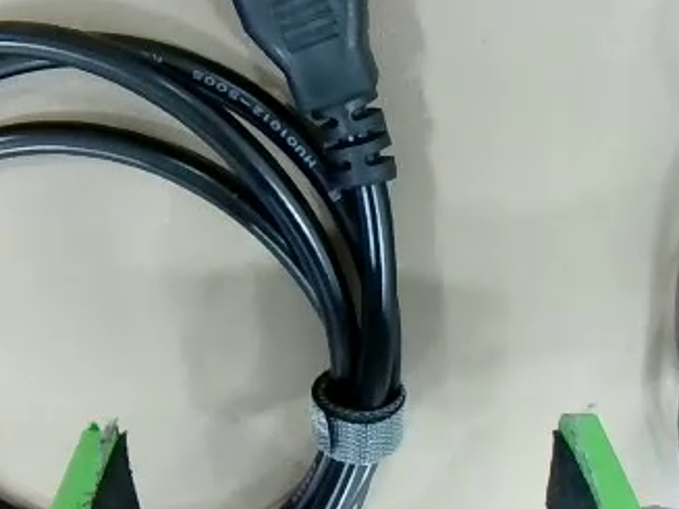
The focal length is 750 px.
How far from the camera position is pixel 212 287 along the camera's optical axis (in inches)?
6.18

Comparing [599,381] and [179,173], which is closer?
[179,173]

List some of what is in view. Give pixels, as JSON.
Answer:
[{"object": "velcro tie", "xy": [360, 418]}, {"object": "cord", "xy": [370, 252]}]

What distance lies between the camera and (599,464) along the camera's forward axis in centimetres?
12.1

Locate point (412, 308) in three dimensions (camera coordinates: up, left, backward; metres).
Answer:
(-0.012, -0.016, -0.160)

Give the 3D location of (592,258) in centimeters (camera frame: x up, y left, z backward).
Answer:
(-0.1, -5.5, -15.7)

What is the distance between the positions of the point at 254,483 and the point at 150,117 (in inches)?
3.65

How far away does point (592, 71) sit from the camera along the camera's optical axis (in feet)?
0.458

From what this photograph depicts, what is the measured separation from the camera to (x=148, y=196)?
148mm

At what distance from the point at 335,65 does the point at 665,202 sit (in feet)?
0.259

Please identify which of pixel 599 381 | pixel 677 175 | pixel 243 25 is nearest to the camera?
pixel 243 25

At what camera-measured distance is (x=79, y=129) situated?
0.137 m

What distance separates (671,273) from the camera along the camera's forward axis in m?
0.159

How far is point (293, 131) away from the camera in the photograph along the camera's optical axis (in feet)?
0.448

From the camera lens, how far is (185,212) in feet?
0.491

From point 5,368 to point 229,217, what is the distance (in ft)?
0.223

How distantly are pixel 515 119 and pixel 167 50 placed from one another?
0.068 m

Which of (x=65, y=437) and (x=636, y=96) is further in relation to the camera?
(x=65, y=437)
